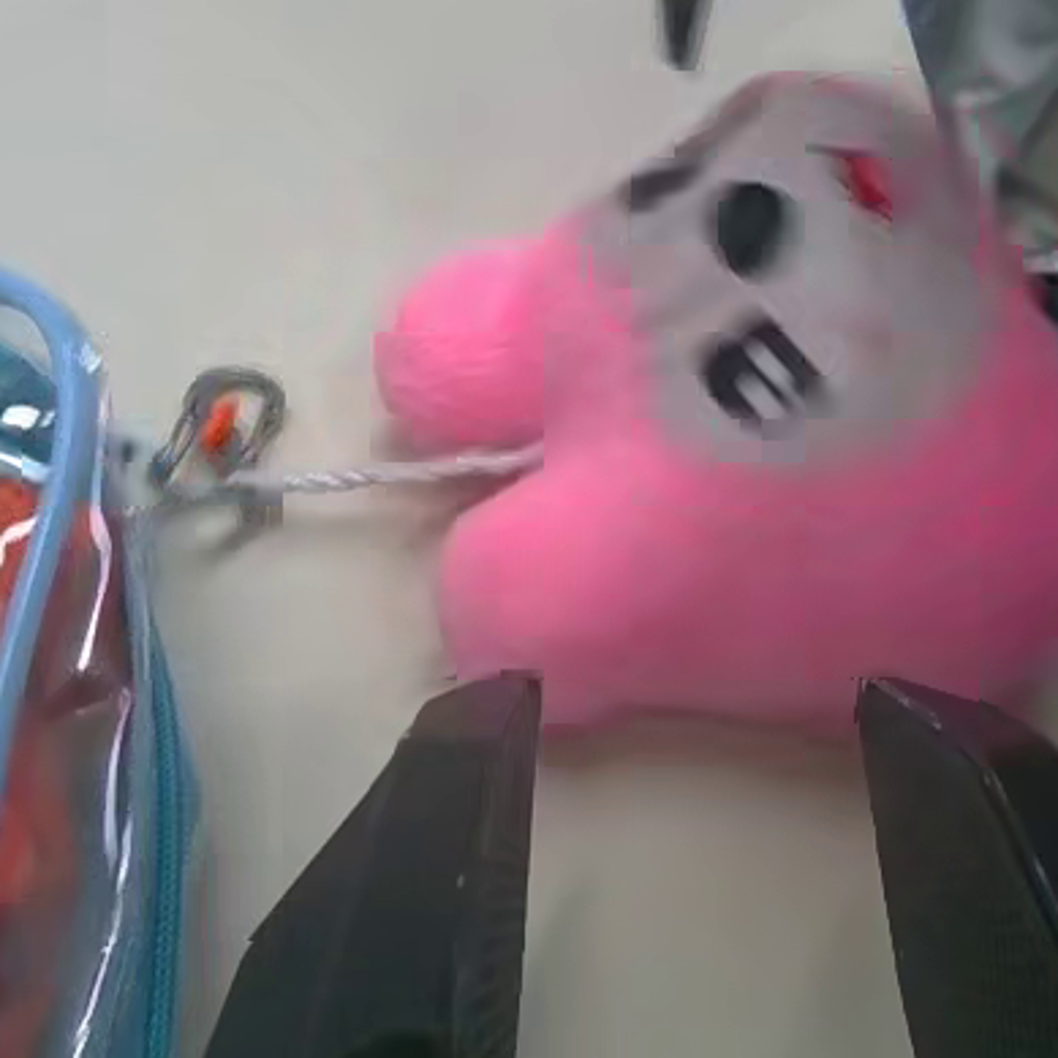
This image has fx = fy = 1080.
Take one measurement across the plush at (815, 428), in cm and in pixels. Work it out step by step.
True size ≈ 9.6 cm
Endpoints: (448, 642), (1031, 303)
Apparent size = sqrt((1031 - 448)^2 + (642 - 303)^2) = 674 px
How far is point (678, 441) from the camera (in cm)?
14.3
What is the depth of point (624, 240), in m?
0.151
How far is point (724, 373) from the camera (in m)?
0.145
